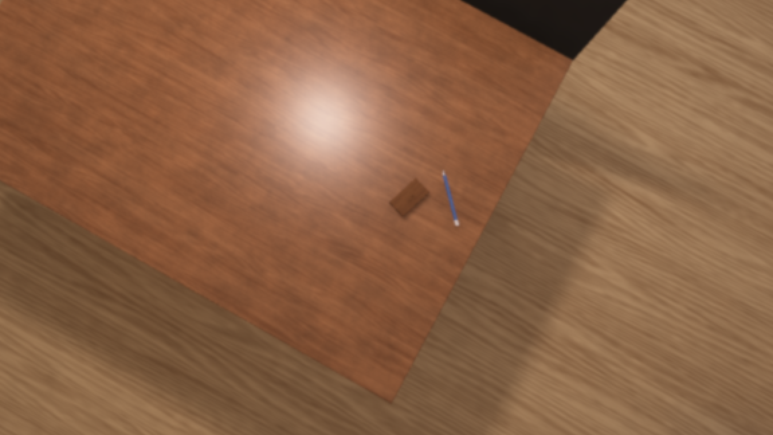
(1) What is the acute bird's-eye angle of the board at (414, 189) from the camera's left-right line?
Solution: 43°
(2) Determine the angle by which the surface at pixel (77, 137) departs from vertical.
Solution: 90°
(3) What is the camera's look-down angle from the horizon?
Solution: 82°
